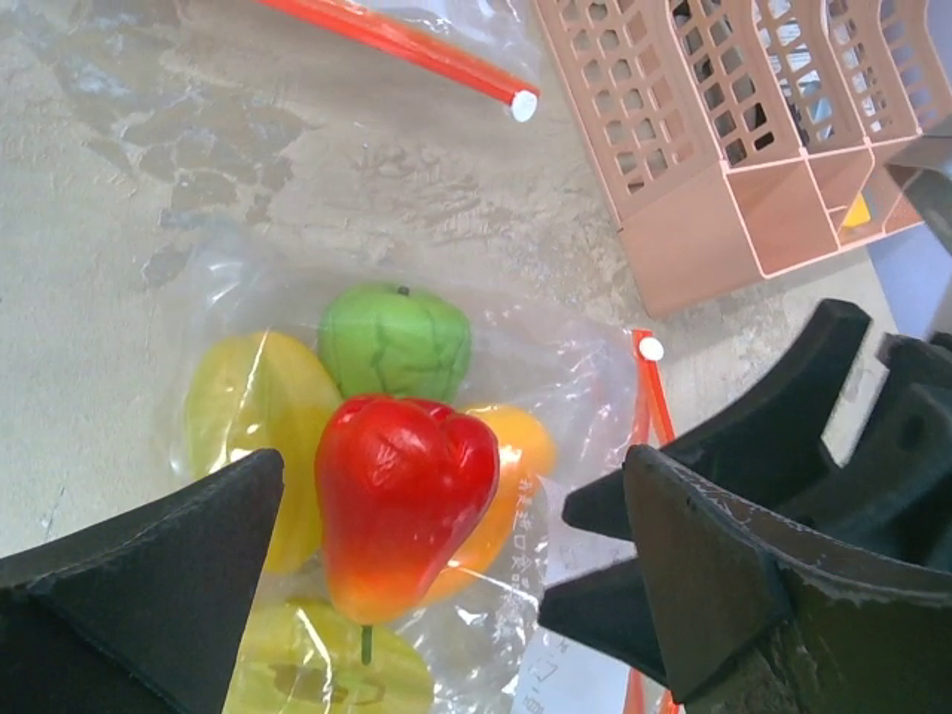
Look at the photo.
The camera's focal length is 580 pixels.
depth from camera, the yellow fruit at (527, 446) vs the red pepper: farther
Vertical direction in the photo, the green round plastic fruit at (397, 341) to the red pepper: down.
